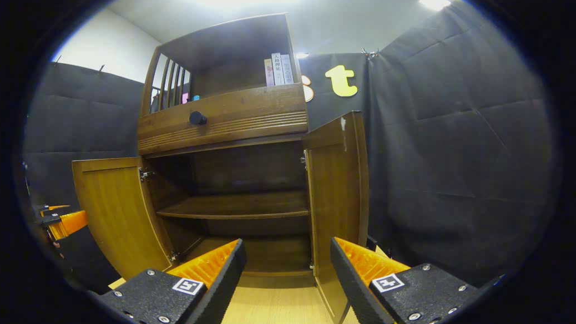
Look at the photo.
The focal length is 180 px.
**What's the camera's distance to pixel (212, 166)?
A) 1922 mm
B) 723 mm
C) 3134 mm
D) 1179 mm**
B

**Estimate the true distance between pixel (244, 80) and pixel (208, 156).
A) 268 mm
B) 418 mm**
B

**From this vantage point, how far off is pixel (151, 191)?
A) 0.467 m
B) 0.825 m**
A

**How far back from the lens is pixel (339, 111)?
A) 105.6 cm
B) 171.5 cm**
A

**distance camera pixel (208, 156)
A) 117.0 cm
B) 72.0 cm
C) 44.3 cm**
B

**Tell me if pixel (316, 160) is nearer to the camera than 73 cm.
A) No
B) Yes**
B

